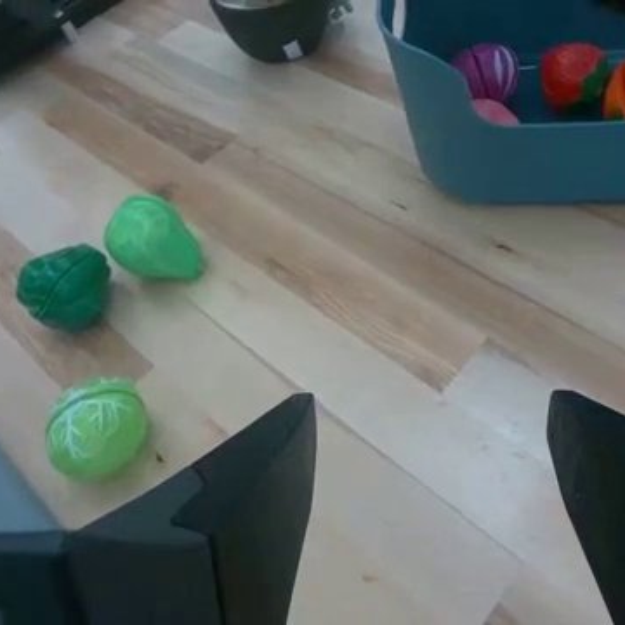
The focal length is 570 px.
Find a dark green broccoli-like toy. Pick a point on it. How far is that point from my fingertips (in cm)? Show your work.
Where the fingertips would meet: at (434, 411), depth: about 10.9 cm
Dark green broccoli-like toy: at (63, 276), depth: about 33.2 cm
Ahead = object depth - fingertip depth = 33.2 - 10.9 = 22.3 cm
Right of the fingertips: about -19.8 cm
Down from the fingertips: about -4.2 cm
Total distance = sqrt(ahead^2 + right^2 + down^2) = sqrt(22.3^2 + (-19.8)^2 + (-4.2)^2) = 30.1 cm
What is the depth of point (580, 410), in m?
0.094
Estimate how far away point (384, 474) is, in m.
0.281
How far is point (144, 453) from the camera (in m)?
0.304
